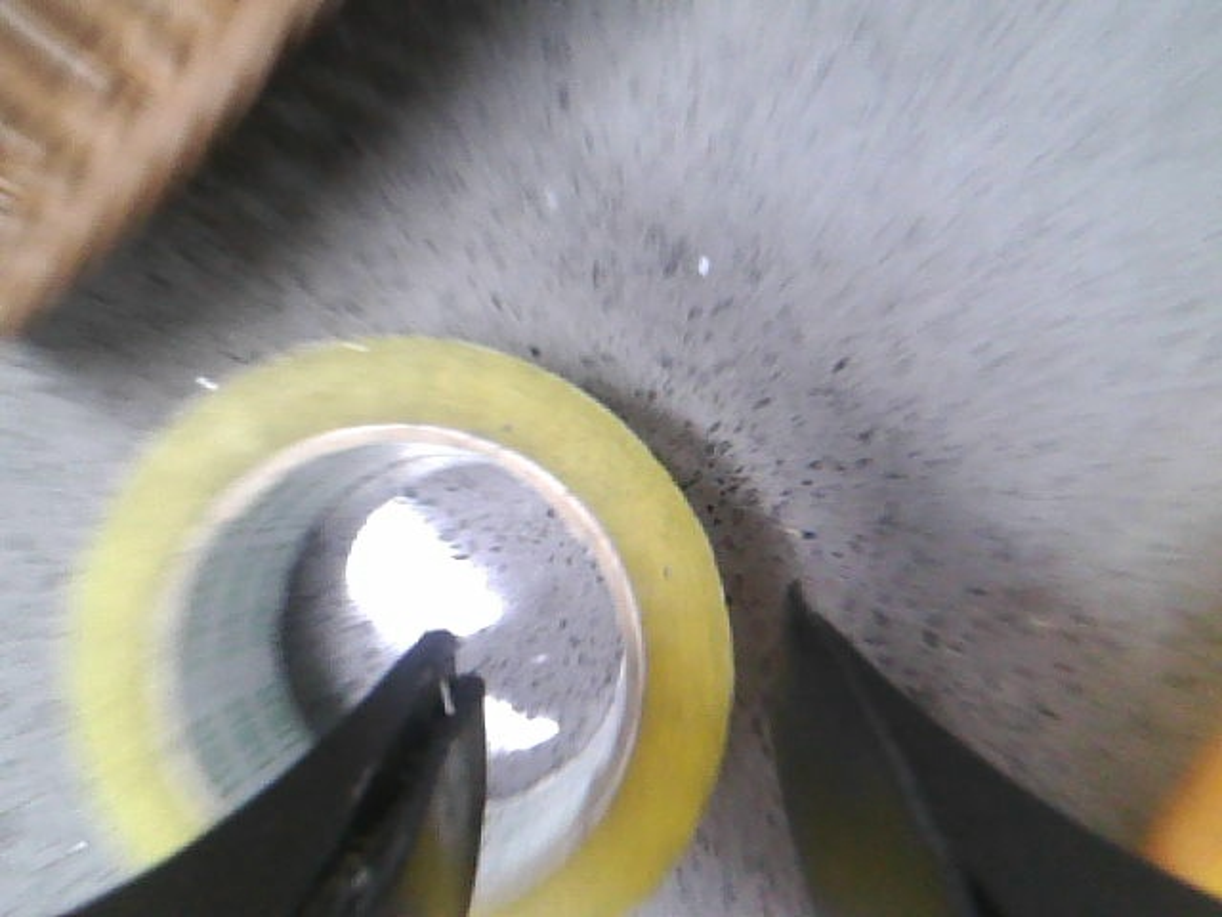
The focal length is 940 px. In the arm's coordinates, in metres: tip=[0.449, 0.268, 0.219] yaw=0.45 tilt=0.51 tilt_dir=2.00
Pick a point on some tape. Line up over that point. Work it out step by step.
Tape: pixel (472, 390)
Spot straight below the gripper: (624, 664)
Offset right in the picture ≈ -0.024 m
Offset up in the picture ≈ 0.046 m
Picture right, in the arm's axes = (cos(yaw), sin(yaw)) = (cos(0.45), sin(0.45)) = (0.900, 0.435)
Picture up, in the arm's axes = (-sin(yaw), cos(yaw)) = (-0.435, 0.900)
Move = offset right × picture right + offset up × picture up = -0.024 × (0.900, 0.435) + 0.046 × (-0.435, 0.900) = (-0.042, 0.031) m
New position = tip + move = (0.449, 0.268) + (-0.042, 0.031) = (0.407, 0.299) m
Distance to move = √((-0.042)² + 0.031²) = 0.052 m
Lined up already (within 0.02 m)? 0.052 ≥ 0.02, so no
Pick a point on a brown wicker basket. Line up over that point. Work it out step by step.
Brown wicker basket: pixel (117, 86)
Spot straight below the gripper: (624, 664)
Offset right in the picture ≈ -0.075 m
Offset up in the picture ≈ 0.090 m
Picture right, in the arm's axes = (cos(yaw), sin(yaw)) = (cos(0.45), sin(0.45)) = (0.900, 0.435)
Picture up, in the arm's axes = (-sin(yaw), cos(yaw)) = (-0.435, 0.900)
Move = offset right × picture right + offset up × picture up = -0.075 × (0.900, 0.435) + 0.090 × (-0.435, 0.900) = (-0.107, 0.048) m
New position = tip + move = (0.449, 0.268) + (-0.107, 0.048) = (0.342, 0.316) m
Distance to move = √((-0.107)² + 0.048²) = 0.117 m
Lined up already (within 0.02 m)? 0.117 ≥ 0.02, so no
